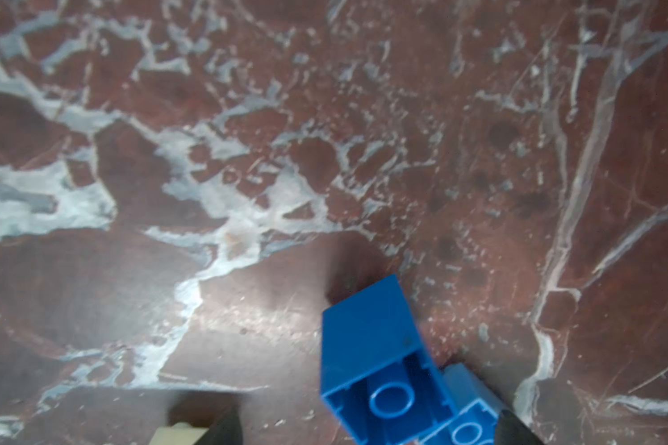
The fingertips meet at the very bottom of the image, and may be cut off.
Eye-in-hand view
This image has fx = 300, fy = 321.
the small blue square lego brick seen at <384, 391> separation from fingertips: 1.2 centimeters
